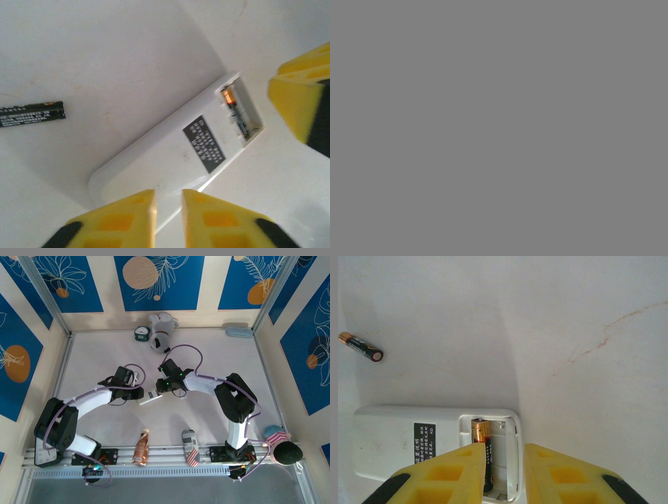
Which is further into the scene, the remote control at pixel (394, 446) or the surface at (587, 295)? Reply in plain English.
Answer: The remote control at pixel (394, 446) is deeper.
The surface at (507, 452) — depth? Reply in plain English.
Answer: Somewhere near 11.6 cm.
What's the range from the camera to the surface at (420, 376)? Reply in plain English.
Answer: Somewhere near 15.1 cm.
For this photo, is the surface at (478, 357) or the surface at (360, 376) closer to the camera? Reply in plain English.
Answer: The surface at (478, 357) is nearer.
For this image, is the surface at (598, 447) less than 20 cm away from the camera? Yes or no?
Answer: Yes.
Judge whether the surface at (347, 445) lies more than 40 cm away from the camera. Yes or no?
Answer: No.
